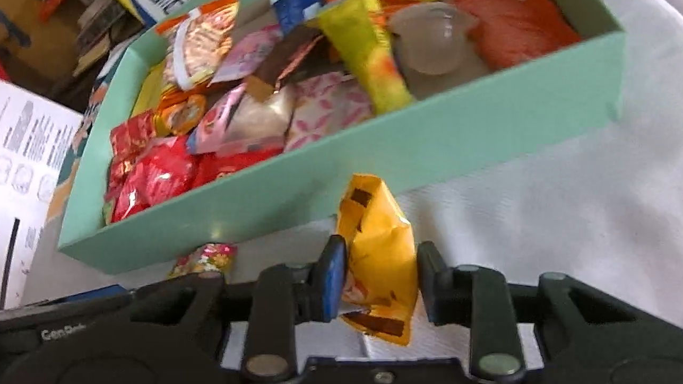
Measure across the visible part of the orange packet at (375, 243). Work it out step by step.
Real size ~ 5.8 cm
Edge pixels: (371, 174), (382, 339)
Size in pixels = sqrt((382 - 371)**2 + (339 - 174)**2) = 165 px
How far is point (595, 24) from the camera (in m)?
0.148
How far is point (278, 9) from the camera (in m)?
0.308
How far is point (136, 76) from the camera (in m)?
0.360
